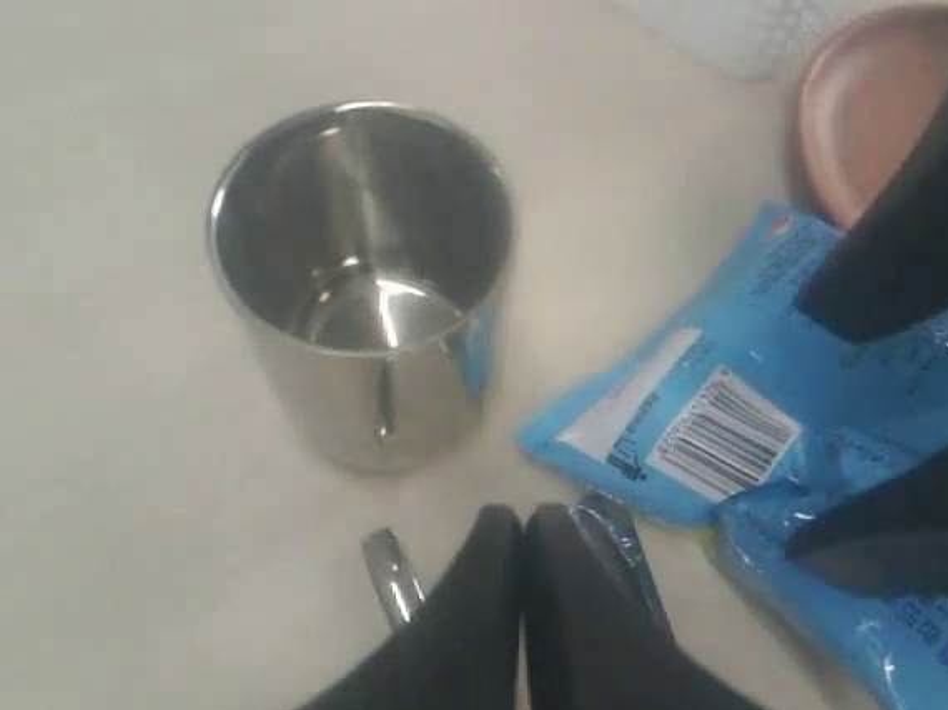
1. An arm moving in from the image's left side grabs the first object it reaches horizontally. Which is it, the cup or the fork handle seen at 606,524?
the cup
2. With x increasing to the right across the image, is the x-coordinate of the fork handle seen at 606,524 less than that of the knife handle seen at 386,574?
no
